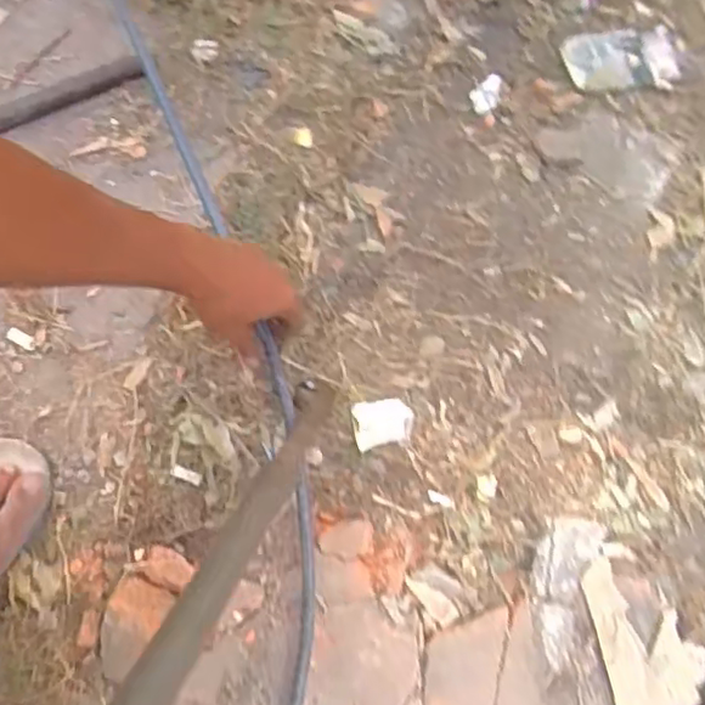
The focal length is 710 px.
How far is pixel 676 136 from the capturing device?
78.6 cm

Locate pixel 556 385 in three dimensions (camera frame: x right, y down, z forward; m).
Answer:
(0.200, 0.033, 0.699)

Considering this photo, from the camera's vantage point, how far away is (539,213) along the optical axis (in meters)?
0.750

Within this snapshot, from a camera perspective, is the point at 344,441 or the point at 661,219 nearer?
the point at 344,441

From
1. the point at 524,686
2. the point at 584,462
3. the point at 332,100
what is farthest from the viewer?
the point at 332,100

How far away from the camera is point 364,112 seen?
75.3 centimetres

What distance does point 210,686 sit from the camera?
57.8 centimetres

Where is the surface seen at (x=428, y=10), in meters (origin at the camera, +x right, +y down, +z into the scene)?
(0.087, -0.390, 0.811)

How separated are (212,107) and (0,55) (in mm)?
244

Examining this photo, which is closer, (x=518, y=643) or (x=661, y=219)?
(x=518, y=643)

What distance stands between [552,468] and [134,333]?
0.416 m

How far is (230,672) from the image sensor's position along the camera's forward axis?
58.8cm

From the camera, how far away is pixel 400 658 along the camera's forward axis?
0.591 m

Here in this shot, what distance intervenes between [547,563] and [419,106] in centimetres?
48.1

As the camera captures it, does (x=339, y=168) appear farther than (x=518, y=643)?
Yes

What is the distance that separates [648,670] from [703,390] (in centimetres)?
26.8

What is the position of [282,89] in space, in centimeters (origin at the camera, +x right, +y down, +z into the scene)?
(-7.4, -27.9, 75.5)

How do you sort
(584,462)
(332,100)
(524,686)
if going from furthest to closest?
(332,100)
(584,462)
(524,686)

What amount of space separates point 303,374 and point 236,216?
7.06 inches

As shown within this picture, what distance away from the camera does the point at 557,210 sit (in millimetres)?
750

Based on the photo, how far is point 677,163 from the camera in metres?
0.774

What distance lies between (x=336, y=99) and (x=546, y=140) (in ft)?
0.758

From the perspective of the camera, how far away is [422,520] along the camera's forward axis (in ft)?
2.098
